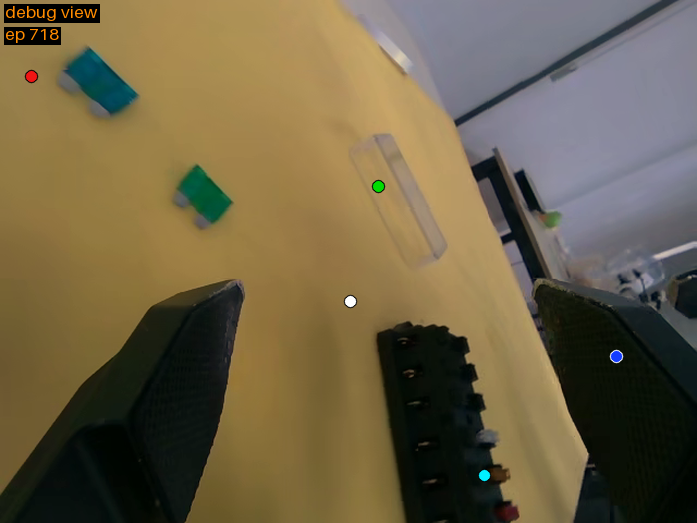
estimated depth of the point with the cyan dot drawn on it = 0.175m
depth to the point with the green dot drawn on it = 0.293m
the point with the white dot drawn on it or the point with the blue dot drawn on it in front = the point with the blue dot drawn on it
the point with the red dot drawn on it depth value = 0.118m
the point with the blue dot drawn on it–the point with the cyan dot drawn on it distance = 0.130m
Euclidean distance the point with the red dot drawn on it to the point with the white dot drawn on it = 0.142m
